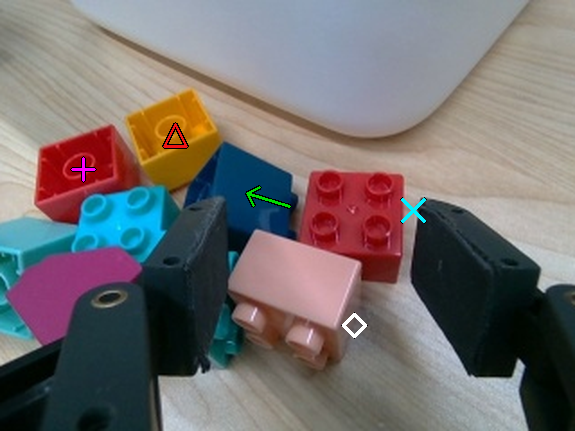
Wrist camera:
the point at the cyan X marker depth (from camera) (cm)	14.4
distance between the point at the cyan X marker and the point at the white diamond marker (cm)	4.9
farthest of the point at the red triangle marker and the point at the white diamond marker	point at the red triangle marker
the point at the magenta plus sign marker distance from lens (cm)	15.8
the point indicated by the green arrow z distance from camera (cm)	12.9
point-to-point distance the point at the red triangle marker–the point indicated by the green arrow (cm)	4.6
